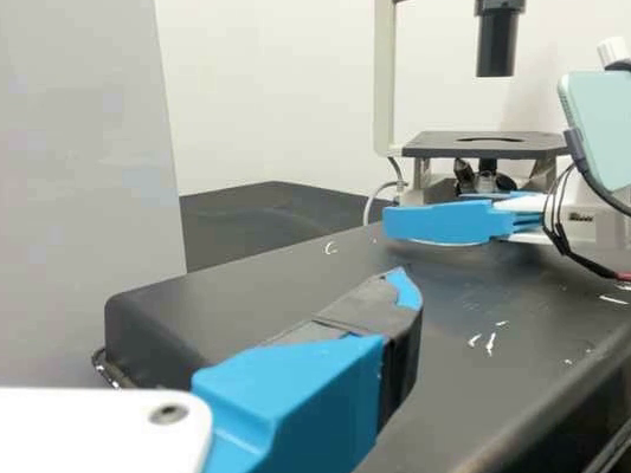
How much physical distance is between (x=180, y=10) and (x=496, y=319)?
101.0 centimetres

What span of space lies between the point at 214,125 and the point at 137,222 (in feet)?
2.748

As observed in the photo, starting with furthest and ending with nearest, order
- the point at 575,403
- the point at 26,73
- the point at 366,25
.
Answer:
the point at 366,25 → the point at 26,73 → the point at 575,403

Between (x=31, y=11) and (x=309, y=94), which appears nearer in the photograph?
(x=31, y=11)

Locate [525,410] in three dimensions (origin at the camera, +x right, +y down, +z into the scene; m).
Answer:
(0.083, 0.069, 0.210)

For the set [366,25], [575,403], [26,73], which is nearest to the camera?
[575,403]

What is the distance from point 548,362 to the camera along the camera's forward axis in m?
0.244

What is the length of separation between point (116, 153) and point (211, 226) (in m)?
0.549

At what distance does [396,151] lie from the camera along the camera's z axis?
24.53 inches

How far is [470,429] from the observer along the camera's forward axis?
0.199m

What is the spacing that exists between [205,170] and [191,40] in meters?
0.270

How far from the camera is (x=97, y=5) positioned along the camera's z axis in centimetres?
33.1

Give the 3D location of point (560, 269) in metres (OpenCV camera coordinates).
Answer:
(0.162, 0.021, 0.349)

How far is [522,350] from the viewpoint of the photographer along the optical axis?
253mm

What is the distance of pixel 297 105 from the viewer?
1.164 meters

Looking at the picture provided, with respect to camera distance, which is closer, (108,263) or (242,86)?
(108,263)

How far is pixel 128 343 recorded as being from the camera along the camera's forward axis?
31.0cm

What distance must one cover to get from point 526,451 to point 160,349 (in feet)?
0.598

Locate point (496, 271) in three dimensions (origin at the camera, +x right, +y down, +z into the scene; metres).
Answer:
(0.120, 0.023, 0.350)

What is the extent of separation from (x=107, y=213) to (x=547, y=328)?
0.906 feet

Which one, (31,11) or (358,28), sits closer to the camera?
(31,11)

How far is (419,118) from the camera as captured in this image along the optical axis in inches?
38.75

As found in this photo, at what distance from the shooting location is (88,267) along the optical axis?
0.349 meters
